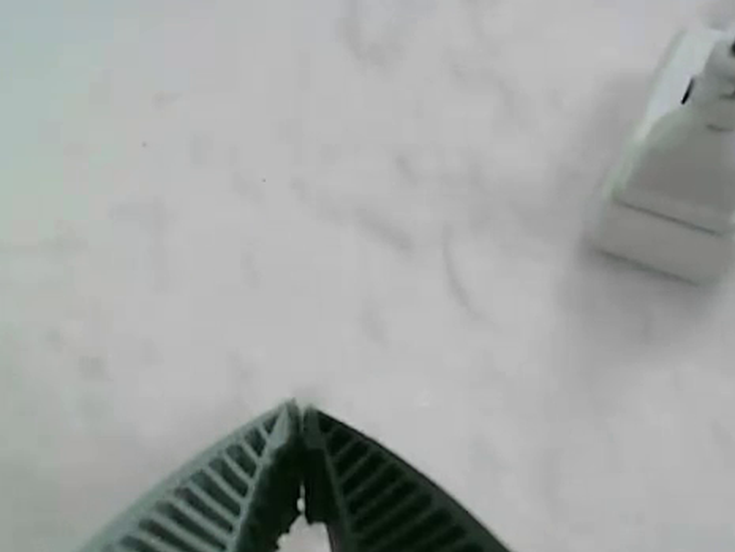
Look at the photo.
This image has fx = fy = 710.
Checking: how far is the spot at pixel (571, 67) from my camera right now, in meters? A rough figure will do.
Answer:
0.18 meters from the camera.
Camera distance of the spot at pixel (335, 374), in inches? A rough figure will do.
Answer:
Roughly 7 inches.
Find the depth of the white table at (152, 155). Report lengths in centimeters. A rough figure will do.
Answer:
About 20 centimeters from the camera.
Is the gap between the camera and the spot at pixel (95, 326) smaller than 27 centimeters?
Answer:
Yep
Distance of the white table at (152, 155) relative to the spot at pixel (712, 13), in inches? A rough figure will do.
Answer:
It comes to 6 inches.
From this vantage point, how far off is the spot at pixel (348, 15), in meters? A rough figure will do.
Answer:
0.20 meters or so.
